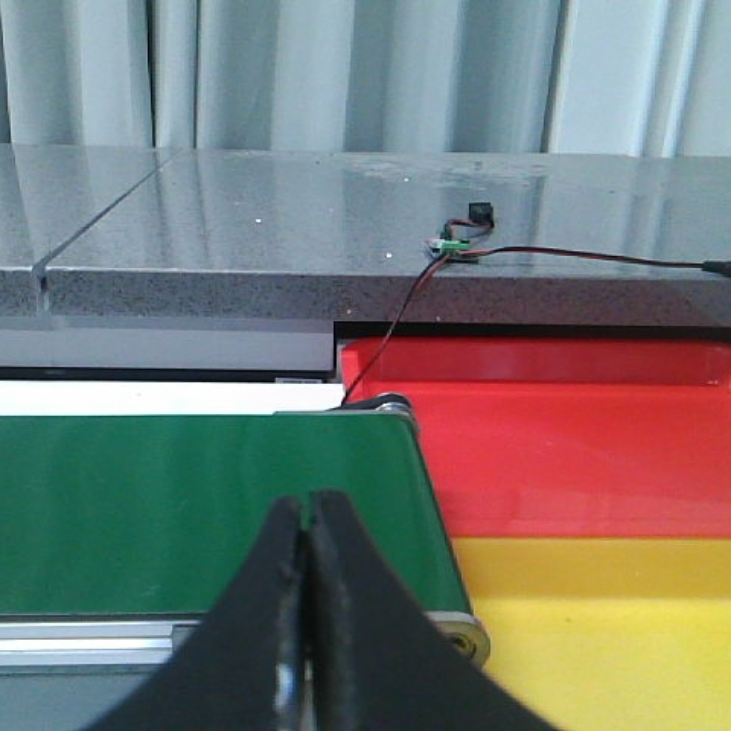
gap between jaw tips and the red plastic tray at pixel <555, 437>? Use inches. approximately 17.3 in
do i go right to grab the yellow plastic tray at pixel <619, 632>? yes
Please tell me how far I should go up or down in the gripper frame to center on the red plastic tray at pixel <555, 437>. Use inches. 6.7 in down
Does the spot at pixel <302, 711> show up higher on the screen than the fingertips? no
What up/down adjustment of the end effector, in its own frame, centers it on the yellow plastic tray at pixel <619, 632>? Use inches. 7.1 in down
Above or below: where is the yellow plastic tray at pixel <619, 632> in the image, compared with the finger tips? below
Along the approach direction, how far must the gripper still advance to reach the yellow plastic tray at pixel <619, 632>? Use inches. approximately 7.5 in
